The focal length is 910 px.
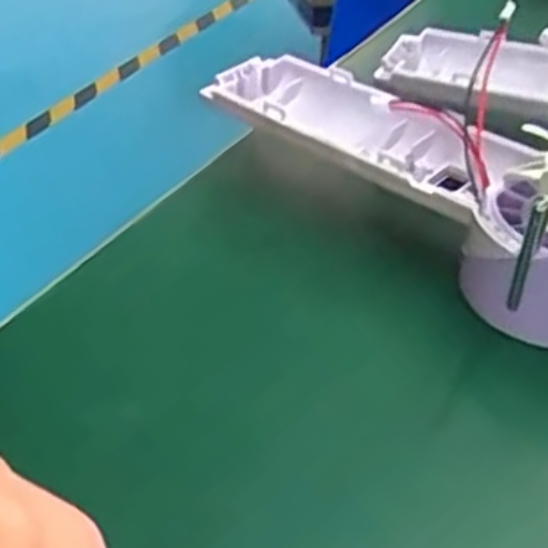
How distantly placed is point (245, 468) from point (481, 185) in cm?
15.6

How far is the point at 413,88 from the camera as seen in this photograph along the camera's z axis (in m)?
0.355

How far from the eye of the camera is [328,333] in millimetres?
341

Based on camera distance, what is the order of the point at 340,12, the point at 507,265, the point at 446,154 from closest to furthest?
the point at 507,265 < the point at 446,154 < the point at 340,12

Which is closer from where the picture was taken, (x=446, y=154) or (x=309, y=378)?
(x=446, y=154)

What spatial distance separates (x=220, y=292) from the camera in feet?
1.242

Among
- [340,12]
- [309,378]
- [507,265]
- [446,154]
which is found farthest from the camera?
[340,12]

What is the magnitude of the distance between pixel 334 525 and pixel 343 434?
4.5 centimetres

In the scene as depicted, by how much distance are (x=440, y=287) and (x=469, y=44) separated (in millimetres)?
126

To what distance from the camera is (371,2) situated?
113.7 cm

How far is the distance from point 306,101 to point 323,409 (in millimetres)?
120

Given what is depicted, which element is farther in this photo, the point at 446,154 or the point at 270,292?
the point at 270,292

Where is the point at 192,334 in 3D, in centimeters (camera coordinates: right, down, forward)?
(-3.5, 2.6, 38.8)

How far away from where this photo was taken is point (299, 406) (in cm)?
35.6

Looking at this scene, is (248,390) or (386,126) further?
(248,390)

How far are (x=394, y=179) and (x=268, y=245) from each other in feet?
0.225

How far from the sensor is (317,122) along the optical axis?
0.360 metres

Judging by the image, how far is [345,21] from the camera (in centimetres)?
120.7

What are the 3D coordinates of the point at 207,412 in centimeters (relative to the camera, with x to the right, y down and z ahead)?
(-2.9, 6.0, 39.0)

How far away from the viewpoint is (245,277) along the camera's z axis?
1.208ft

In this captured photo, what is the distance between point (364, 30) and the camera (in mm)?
1146

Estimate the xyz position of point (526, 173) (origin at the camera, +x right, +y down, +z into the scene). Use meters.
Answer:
(0.077, -0.030, 0.282)

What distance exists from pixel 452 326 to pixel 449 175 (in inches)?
2.08
